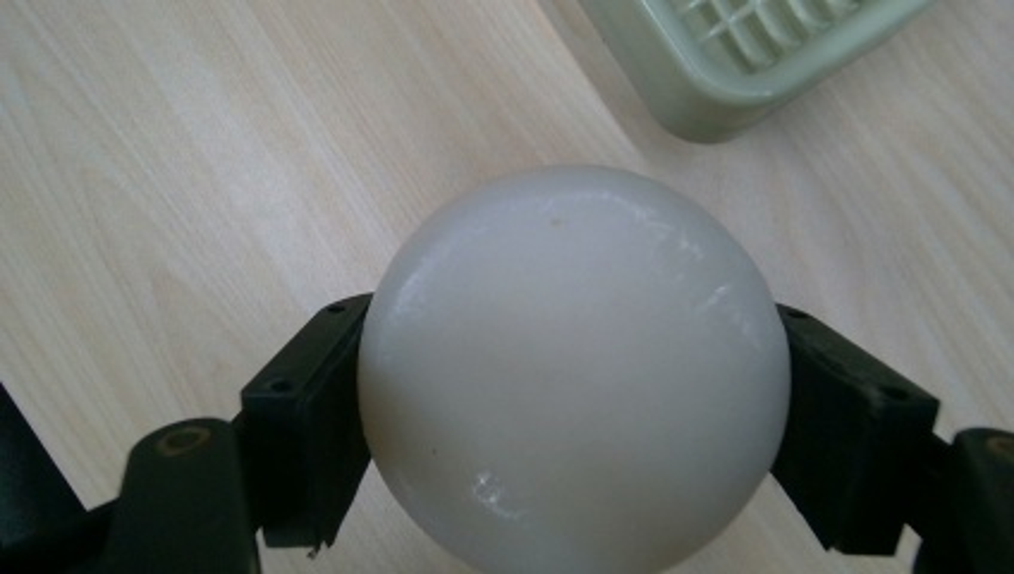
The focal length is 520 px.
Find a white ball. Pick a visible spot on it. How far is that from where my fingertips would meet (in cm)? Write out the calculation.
Where the fingertips would meet: pixel (547, 317), depth ≈ 11.2 cm
White ball: pixel (575, 352), depth ≈ 7.1 cm
Ahead = object depth - fingertip depth = 7.1 - 11.2 = -4.1 cm
Right of the fingertips ≈ 0.1 cm
Down from the fingertips ≈ 0.3 cm
Total distance = √(ahead² + right² + down²) = √((-4.1)² + 0.1² + 0.3²) = 4.1 cm
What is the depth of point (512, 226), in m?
0.07
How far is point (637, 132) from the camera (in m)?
0.16
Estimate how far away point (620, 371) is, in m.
0.07
